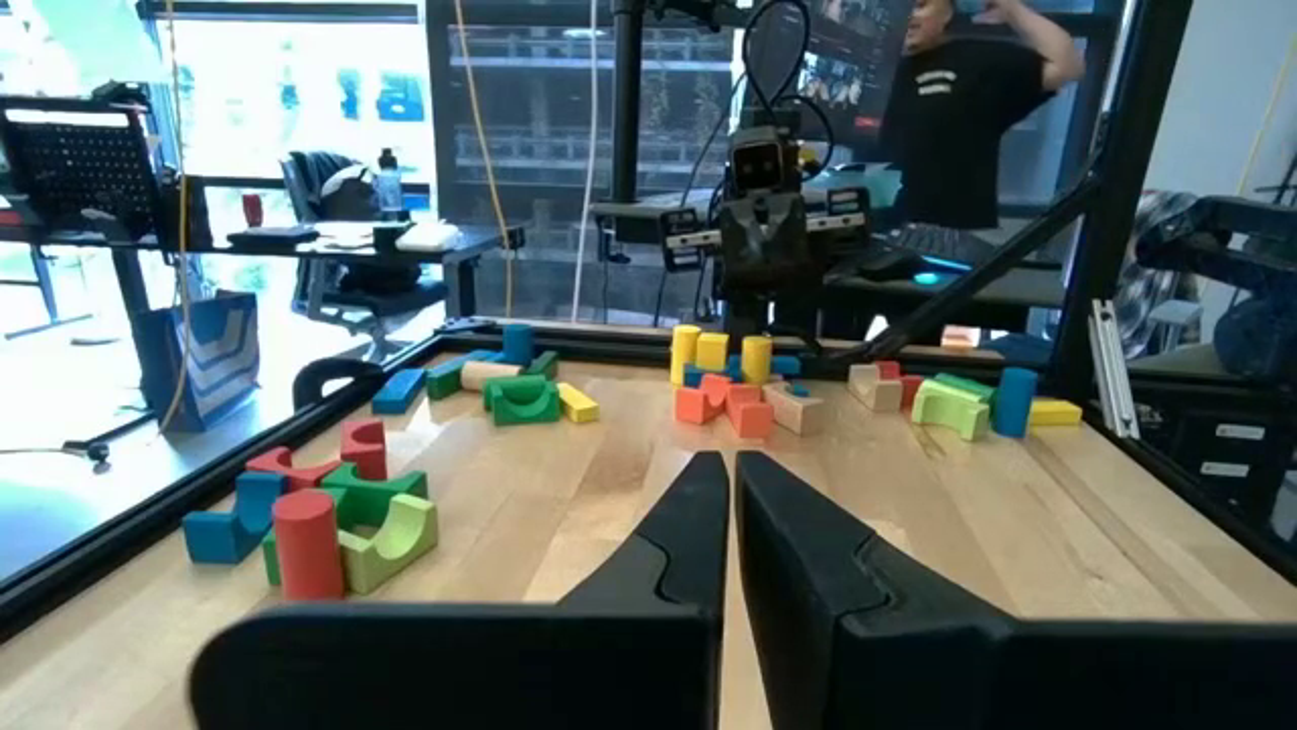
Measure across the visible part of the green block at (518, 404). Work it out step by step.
Physical size ≈ 6.0 cm
Edges: (492, 408), (559, 400)
Apparent size = √((559 − 492)² + (408 − 400)²) = 67 px
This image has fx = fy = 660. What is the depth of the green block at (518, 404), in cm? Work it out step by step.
Distance from the camera = focal length × physical size ÷ apparent size = 660 × 6.0 ÷ 67 = 59.1 cm
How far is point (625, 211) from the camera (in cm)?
113.7
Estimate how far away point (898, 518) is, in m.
0.462
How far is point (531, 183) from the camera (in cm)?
339.0
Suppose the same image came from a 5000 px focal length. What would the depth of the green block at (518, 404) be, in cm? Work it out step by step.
Distance from the camera = focal length × physical size ÷ apparent size = 5000 × 6.0 ÷ 67 = 447.8 cm
